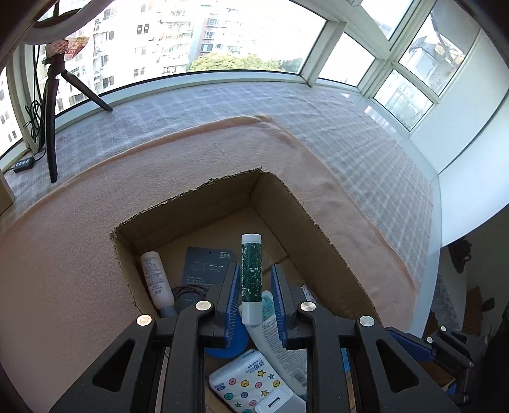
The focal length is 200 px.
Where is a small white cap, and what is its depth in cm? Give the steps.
Pixel: (248, 238)
Endpoints: (241, 238), (261, 238)
Size in pixels = 261 - 241 = 20 px
True size ≈ 1.2 cm
Distance = focal length * true size / size in pixels = 200 * 1.2 / 20 = 12.0 cm
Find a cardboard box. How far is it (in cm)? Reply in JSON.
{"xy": [211, 215], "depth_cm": 21.0}
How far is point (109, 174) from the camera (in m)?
0.212
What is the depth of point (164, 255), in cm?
18.6
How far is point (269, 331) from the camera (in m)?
0.152
